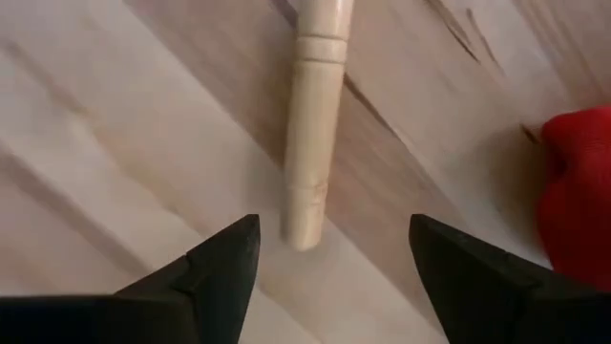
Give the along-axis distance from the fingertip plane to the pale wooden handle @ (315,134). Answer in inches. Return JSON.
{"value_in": 0.5}
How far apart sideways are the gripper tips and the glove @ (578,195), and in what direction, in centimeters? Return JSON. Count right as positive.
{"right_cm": 7.4}
